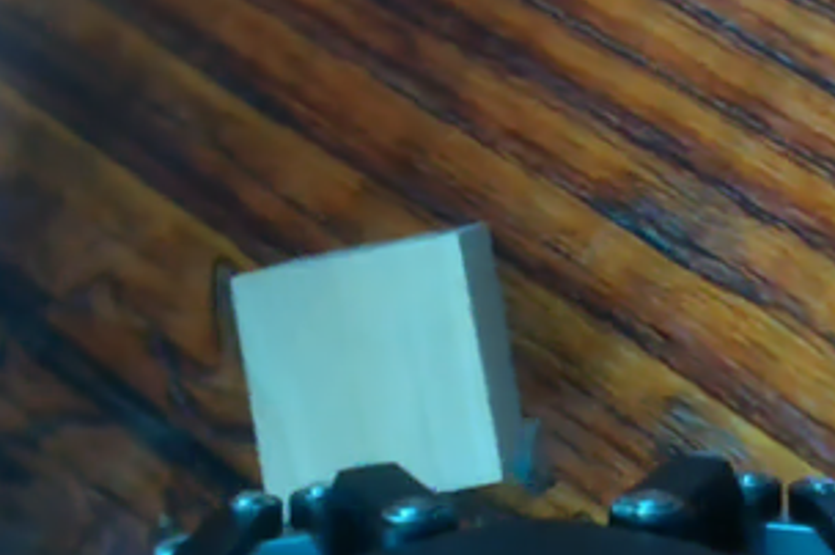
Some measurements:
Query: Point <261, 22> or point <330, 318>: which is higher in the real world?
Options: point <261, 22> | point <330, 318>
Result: point <330, 318>
